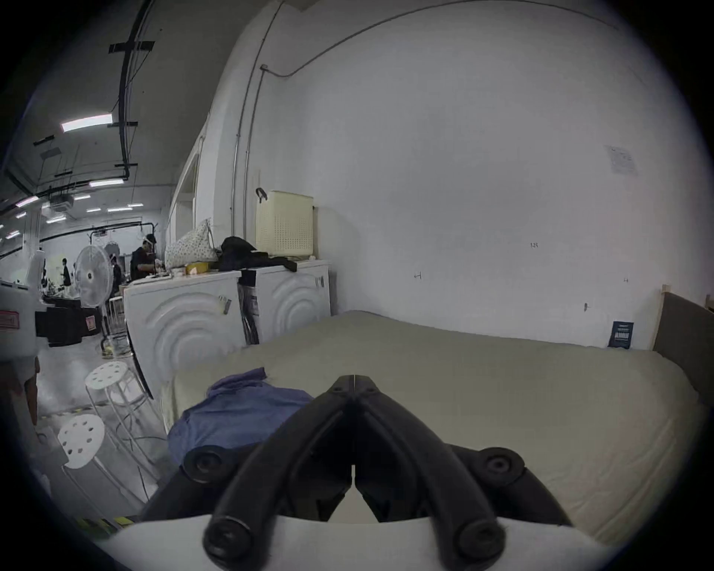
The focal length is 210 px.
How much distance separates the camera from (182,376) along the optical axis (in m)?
0.564

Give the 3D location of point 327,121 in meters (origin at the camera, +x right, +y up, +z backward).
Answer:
(-0.254, 1.388, -1.427)

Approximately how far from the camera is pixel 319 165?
1534 millimetres

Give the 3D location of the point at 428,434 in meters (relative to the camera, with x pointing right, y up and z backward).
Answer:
(0.025, -0.051, -0.059)

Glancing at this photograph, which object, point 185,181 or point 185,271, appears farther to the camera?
point 185,181

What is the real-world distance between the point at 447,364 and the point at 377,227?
929mm

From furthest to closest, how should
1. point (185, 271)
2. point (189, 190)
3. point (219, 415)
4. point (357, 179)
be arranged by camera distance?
1. point (189, 190)
2. point (357, 179)
3. point (185, 271)
4. point (219, 415)

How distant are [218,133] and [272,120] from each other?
61.5cm

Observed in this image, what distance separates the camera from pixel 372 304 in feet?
4.628

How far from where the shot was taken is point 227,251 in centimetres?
99.7

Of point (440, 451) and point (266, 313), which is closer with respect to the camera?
point (440, 451)

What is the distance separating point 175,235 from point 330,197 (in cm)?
386.3

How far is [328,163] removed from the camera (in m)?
1.474

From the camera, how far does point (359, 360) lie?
0.752 metres

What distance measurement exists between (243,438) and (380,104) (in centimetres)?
186.0

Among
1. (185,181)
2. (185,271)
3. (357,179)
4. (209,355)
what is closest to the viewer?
(209,355)

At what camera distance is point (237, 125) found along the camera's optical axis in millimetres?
1436

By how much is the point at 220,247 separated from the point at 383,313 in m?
1.106

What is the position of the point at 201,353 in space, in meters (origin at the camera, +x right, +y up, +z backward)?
(-0.703, -0.305, -0.758)

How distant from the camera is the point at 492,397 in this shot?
0.466 meters

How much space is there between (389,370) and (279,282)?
752 mm

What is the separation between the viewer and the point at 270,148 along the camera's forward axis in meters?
1.784

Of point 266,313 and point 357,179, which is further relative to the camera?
point 357,179
